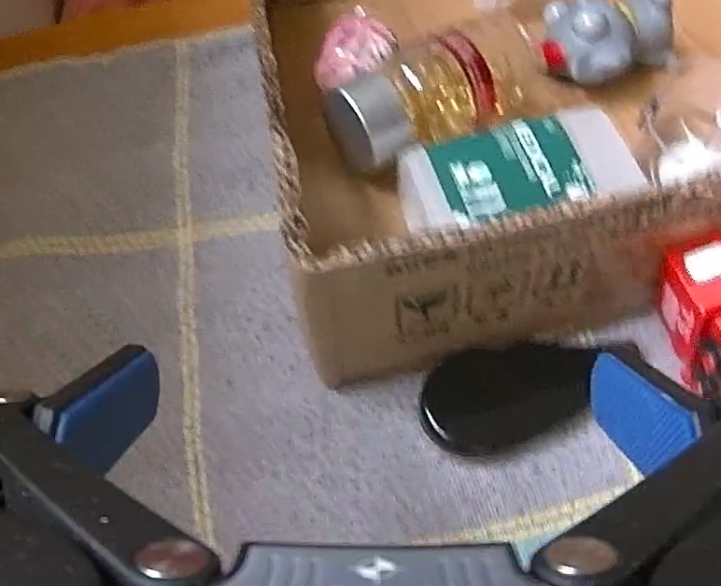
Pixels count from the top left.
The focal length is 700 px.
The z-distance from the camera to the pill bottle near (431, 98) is 26.6 cm.
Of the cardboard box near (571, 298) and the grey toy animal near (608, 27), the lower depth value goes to the cardboard box.
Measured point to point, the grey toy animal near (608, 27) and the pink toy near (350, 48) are 12.3 cm apart.
